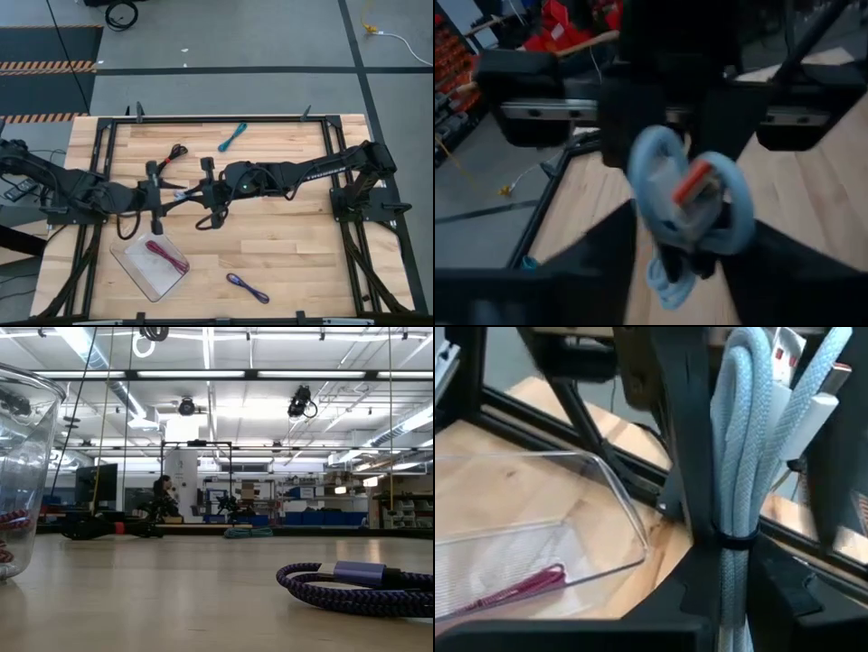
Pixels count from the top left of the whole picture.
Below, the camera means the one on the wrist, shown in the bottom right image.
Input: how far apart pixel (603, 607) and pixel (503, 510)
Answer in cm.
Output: I get 16.7 cm.
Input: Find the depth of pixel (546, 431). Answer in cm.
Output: Close to 56.1 cm.
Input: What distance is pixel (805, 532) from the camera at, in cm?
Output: It's 60.9 cm away.
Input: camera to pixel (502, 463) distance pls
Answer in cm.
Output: Maybe 49.9 cm.
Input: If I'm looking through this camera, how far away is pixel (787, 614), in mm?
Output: 63 mm or so.
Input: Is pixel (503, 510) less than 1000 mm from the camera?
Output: yep
